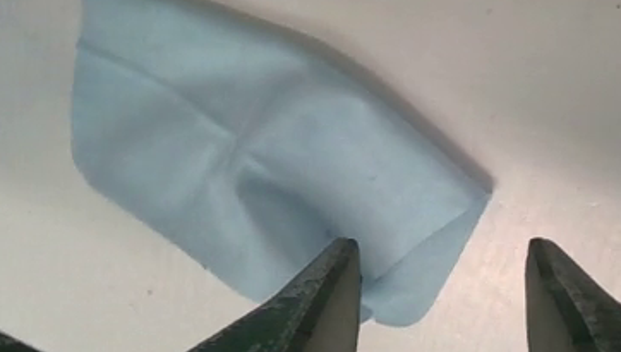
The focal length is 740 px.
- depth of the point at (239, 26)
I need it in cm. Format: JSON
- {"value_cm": 21.7}
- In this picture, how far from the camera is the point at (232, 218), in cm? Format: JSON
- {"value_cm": 20.8}
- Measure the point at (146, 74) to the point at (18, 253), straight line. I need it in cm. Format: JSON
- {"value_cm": 9.4}
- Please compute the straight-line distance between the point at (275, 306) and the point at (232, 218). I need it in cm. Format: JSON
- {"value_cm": 10.2}
